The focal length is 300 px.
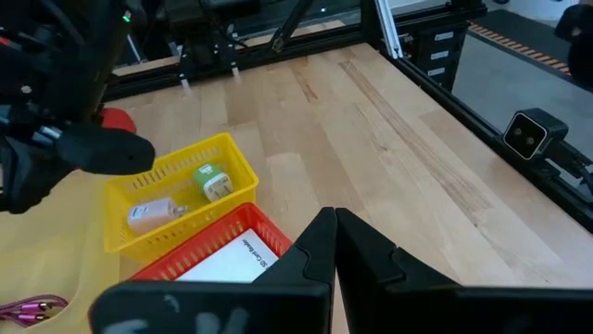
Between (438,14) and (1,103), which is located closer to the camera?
(1,103)

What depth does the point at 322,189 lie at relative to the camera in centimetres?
36.1

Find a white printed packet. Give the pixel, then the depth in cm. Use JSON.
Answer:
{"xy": [227, 267], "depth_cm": 26.6}

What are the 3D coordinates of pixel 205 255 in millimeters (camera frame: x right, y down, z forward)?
(-87, 78, 276)

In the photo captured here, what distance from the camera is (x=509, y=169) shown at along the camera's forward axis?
0.350 meters

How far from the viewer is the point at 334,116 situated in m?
0.473

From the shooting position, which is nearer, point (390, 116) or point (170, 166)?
point (170, 166)

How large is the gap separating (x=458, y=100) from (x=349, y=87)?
0.176 meters

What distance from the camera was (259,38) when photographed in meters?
0.709

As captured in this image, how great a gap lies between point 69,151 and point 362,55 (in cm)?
56.3

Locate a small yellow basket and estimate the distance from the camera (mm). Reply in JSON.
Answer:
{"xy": [176, 162], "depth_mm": 364}

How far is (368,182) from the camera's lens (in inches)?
14.23

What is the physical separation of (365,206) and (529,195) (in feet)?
0.575

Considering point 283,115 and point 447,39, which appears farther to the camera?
point 447,39

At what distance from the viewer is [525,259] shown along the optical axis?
26.9 cm

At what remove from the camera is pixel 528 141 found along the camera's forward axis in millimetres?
333

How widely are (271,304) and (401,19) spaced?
0.785 metres

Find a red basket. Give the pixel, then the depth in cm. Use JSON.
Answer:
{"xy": [222, 223], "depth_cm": 27.6}

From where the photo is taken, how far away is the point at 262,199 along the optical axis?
362 mm

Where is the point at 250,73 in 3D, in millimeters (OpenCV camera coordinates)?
(-101, -200, 621)
